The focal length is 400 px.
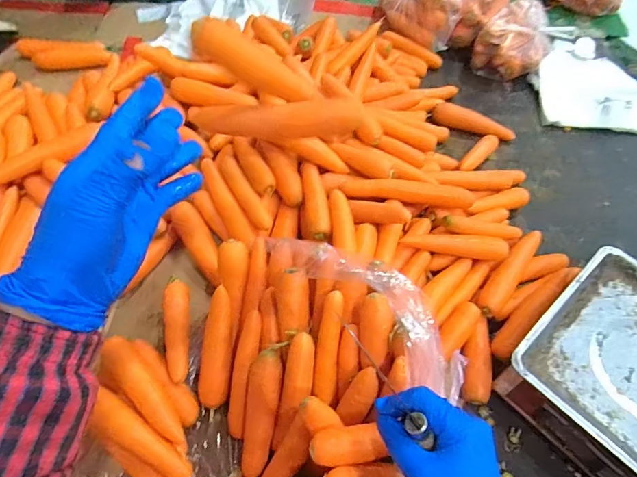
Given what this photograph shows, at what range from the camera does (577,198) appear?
0.70m

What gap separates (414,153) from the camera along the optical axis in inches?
25.73

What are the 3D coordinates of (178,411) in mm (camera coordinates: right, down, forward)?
(-167, 208, 480)

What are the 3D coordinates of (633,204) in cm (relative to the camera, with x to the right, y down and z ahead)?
(55.3, -5.9, 68.6)

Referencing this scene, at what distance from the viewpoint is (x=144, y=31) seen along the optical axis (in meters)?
1.02

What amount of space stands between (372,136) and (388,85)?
18.2cm

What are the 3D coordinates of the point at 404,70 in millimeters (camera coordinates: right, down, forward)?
(184, -357, 854)

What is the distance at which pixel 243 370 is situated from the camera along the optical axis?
0.47 meters

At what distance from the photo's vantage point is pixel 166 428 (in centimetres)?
46.4

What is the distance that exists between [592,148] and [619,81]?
0.651ft

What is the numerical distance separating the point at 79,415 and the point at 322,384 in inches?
10.30

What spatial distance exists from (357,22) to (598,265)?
78.8cm

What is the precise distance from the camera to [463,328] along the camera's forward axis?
0.53m

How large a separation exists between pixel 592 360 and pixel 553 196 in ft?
1.14

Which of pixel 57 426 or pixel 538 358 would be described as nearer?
pixel 57 426

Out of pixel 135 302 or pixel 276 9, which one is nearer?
pixel 135 302

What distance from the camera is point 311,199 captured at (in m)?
0.60

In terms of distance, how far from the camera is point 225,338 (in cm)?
50.0

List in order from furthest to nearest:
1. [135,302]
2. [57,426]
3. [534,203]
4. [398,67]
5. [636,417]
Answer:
[398,67]
[534,203]
[135,302]
[636,417]
[57,426]

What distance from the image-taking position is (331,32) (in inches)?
34.70

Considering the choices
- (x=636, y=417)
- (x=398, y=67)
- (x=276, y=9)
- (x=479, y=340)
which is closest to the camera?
(x=636, y=417)

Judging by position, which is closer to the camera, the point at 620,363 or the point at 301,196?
the point at 620,363

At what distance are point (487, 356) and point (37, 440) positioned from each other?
0.48m
